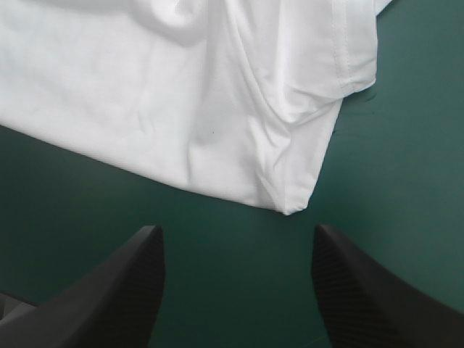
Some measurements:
Q: State the distance between the gripper fingertips and the white T-shirt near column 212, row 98.
A: About 135 mm.
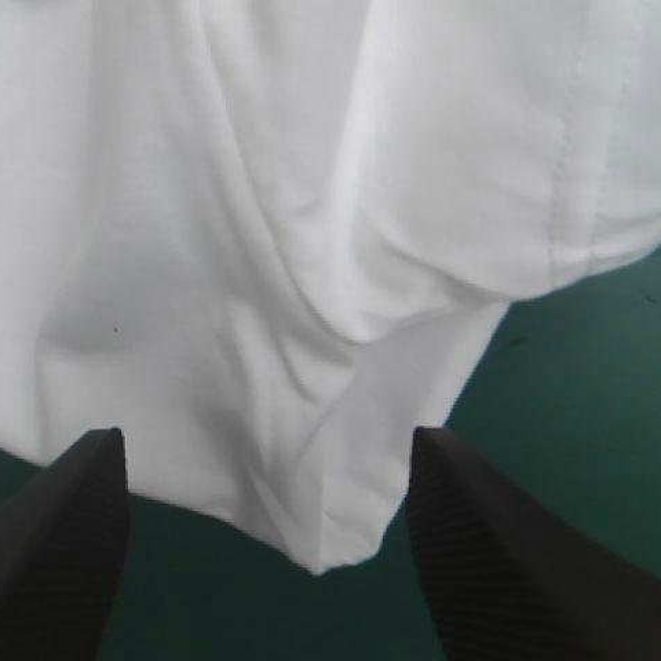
Q: State the distance between the gripper fingertips and the cloth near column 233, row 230.
A: About 45 mm.
